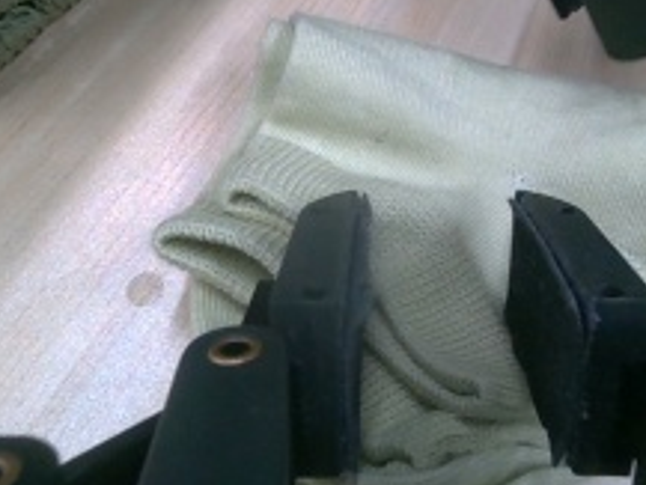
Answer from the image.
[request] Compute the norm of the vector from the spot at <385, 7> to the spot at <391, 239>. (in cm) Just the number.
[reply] 8.0
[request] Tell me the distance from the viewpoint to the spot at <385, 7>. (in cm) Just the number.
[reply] 15.7
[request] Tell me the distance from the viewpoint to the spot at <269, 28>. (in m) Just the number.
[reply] 0.130
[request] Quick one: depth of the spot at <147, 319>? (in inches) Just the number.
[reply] 4.5
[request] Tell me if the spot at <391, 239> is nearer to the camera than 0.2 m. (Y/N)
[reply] Y.
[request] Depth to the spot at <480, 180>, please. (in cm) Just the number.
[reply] 10.7
